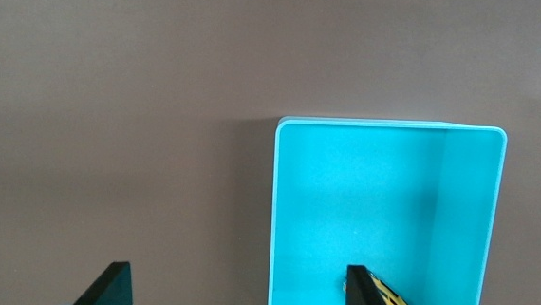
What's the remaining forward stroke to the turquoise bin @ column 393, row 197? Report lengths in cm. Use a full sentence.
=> The gripper's remaining advance to be level with the turquoise bin @ column 393, row 197 is 31.5 cm.
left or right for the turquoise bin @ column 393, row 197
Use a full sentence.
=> With the gripper as reference, the turquoise bin @ column 393, row 197 sits to the right.
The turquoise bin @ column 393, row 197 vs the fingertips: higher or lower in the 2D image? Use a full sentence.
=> In the 2D image, the turquoise bin @ column 393, row 197 appears higher than the fingertips.
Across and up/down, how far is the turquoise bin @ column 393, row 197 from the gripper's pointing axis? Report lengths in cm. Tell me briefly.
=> You'd move 18.2 cm right and 5.4 cm down.
